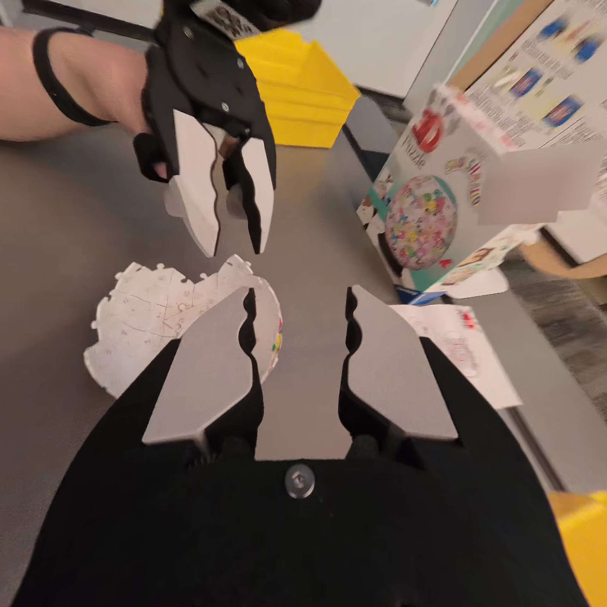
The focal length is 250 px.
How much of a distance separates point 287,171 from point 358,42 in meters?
3.010

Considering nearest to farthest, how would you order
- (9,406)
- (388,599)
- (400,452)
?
(388,599) → (400,452) → (9,406)

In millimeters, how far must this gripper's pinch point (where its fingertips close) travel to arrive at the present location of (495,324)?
411

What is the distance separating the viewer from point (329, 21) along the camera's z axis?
7.243 feet

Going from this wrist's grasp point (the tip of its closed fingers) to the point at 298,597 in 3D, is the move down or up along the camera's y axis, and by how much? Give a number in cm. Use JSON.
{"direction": "down", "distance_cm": 5.0}

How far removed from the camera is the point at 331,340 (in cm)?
30.8

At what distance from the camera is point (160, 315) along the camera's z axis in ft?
0.736

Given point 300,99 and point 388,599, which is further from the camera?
point 300,99

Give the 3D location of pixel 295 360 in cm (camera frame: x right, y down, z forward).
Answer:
(-0.9, 6.3, 28.2)

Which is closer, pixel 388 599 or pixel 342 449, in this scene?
pixel 388 599

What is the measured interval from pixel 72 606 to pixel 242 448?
0.031m

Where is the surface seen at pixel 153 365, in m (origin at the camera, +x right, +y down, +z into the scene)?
(-0.048, 0.020, 0.081)

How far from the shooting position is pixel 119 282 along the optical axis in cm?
19.2

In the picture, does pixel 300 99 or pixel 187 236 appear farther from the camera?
pixel 300 99

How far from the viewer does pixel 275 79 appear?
0.548m

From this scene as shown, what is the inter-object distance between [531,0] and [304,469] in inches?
22.06

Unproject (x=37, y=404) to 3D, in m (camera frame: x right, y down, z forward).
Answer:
(-0.211, 0.080, 0.201)

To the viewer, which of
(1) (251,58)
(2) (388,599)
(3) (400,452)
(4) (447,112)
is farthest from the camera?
(1) (251,58)

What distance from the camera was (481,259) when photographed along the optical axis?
0.939 ft

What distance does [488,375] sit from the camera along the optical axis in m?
0.350

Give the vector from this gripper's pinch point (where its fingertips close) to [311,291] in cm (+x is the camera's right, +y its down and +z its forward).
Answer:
(1.2, -0.9, 19.0)

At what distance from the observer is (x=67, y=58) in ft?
0.659

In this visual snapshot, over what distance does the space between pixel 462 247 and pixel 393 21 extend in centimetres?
334.1

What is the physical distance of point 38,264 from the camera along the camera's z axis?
0.253m

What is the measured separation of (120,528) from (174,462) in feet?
0.044

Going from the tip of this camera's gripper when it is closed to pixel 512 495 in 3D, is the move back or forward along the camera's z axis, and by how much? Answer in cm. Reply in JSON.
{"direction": "back", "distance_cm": 9.4}

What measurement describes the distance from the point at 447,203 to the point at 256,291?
24.3 cm
